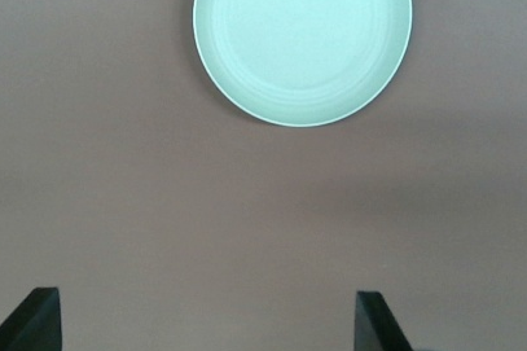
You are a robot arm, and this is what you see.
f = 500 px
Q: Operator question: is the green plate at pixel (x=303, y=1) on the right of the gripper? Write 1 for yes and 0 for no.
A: 1
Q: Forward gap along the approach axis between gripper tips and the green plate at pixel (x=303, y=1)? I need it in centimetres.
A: about 38.4 centimeters
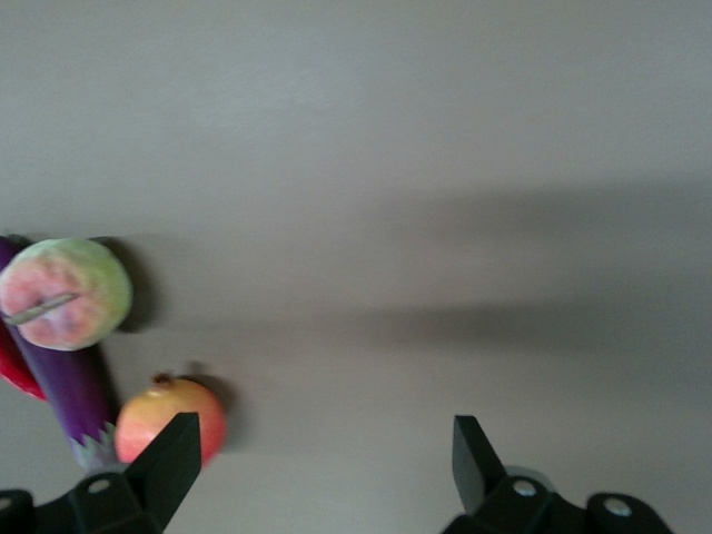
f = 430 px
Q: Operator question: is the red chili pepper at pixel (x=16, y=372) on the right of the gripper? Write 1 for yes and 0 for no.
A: 0
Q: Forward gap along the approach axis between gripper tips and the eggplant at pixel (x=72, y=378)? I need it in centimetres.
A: about 18.5 centimeters
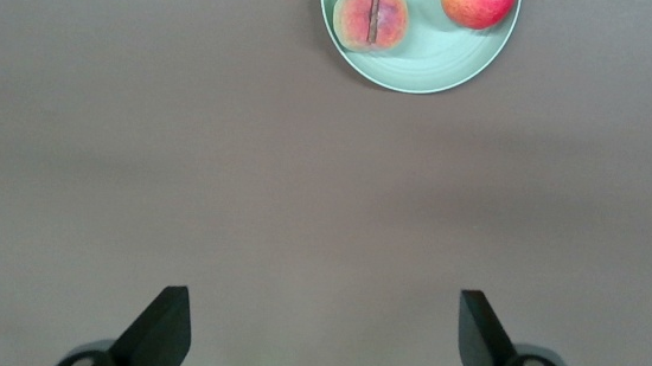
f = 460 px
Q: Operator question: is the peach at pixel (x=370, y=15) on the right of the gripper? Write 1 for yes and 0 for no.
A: 1
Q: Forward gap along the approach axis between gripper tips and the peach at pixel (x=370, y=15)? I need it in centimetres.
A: about 29.1 centimeters
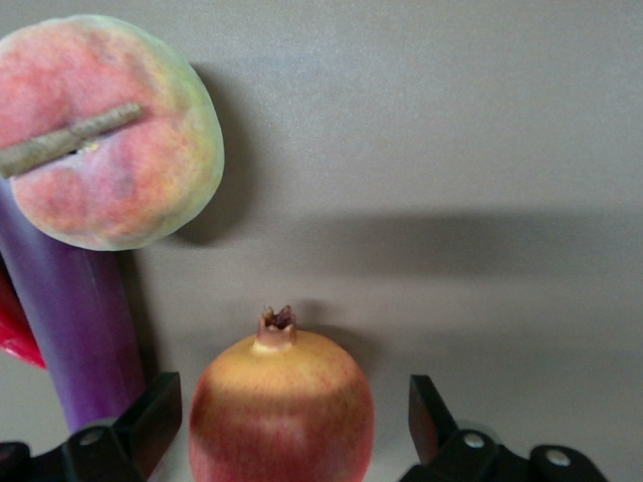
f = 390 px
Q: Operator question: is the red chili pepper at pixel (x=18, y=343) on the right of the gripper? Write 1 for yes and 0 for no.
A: 0
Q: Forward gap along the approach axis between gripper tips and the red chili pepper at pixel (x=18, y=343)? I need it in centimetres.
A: about 3.6 centimeters
